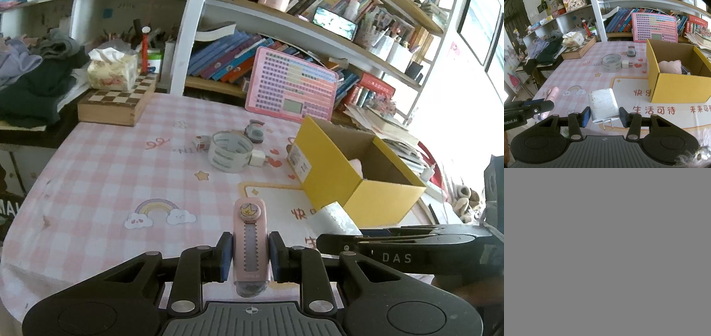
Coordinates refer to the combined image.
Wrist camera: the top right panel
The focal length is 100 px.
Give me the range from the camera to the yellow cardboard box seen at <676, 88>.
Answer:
About 19.6 centimetres.
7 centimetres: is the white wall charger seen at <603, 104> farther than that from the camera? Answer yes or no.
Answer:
yes
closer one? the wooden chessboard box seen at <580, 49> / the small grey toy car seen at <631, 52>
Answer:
The small grey toy car sits closer.
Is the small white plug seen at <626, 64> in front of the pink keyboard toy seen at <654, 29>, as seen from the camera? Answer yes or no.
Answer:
yes
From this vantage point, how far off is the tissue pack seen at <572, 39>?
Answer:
Depth: 54.0 centimetres.
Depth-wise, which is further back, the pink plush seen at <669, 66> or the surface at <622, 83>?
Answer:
The surface at <622, 83> is farther.
